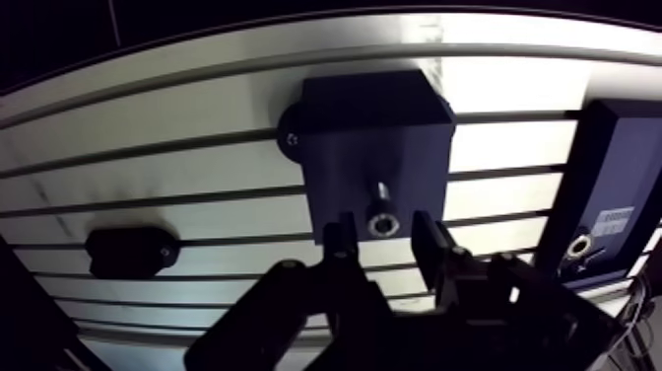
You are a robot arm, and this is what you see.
whats closer to the camera the small black fixture seen at [128, 252] or the slotted bench seen at [197, 148]
The slotted bench
Going by depth from the camera, is the dark block seen at [374, 128] the nearer one relative to the point at [610, 258]?
Yes
What distance is the point at [507, 91] from the camera at?
~22.7 cm
